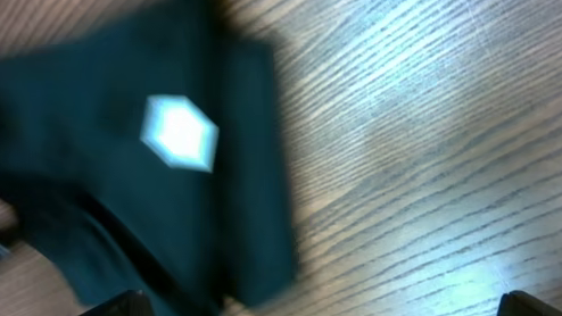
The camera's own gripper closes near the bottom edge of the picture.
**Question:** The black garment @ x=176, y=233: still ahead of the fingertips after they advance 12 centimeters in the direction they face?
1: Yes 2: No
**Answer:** 1

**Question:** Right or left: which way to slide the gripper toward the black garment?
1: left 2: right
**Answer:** 1

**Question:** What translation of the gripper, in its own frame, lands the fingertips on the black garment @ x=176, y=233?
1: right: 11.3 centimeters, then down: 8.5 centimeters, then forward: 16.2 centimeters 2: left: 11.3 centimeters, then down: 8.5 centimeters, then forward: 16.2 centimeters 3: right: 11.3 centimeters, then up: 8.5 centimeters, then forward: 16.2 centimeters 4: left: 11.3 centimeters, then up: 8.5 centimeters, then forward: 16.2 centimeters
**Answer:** 2

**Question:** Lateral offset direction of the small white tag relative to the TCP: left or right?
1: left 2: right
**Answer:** 1

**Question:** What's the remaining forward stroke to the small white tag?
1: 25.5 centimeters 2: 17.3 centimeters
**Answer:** 2

